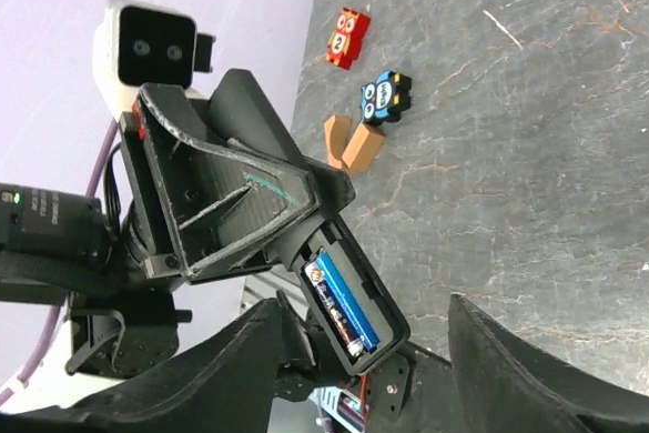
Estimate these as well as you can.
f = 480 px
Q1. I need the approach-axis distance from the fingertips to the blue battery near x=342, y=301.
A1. 1.0 inches

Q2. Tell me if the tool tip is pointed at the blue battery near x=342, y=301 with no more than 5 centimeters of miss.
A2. yes

